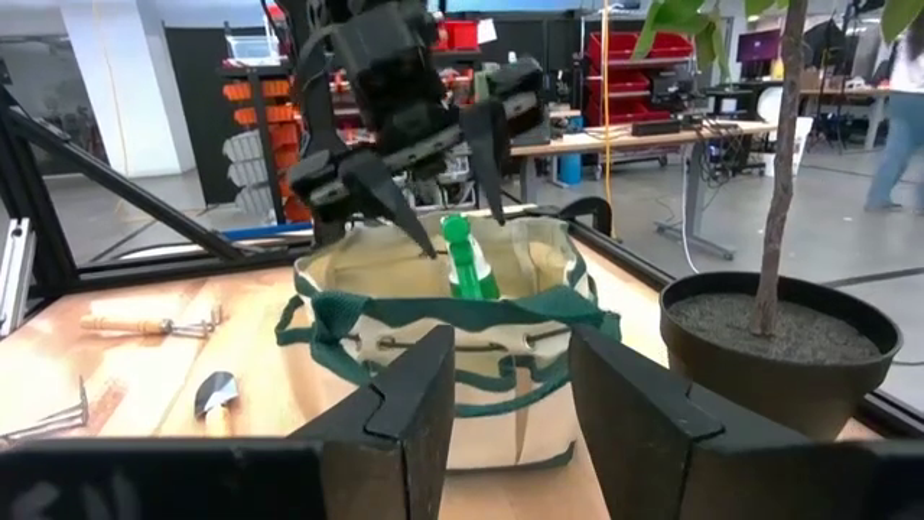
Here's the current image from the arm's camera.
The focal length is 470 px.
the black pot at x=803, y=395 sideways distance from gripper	Right 16.1 cm
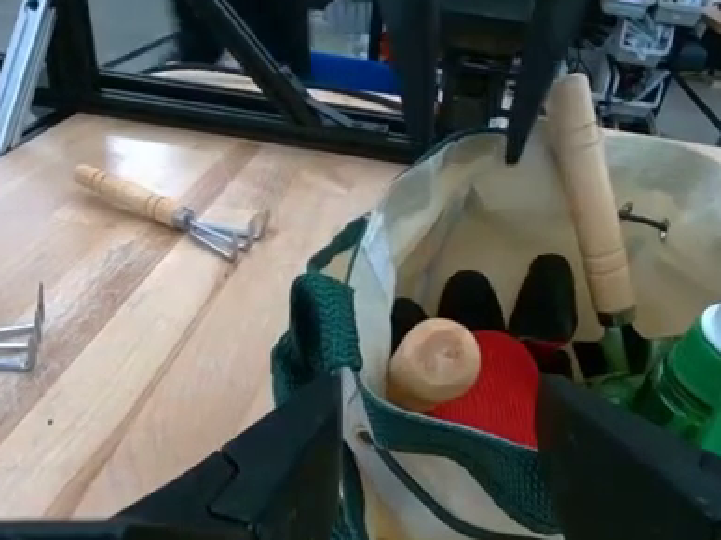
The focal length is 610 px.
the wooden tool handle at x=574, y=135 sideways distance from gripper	Right 5.8 cm
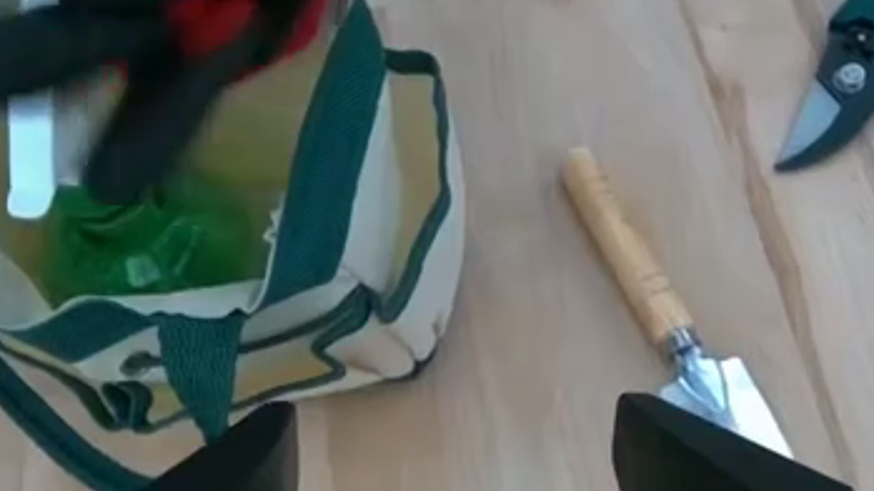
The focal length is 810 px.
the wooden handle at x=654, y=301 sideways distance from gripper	Right 9.5 cm
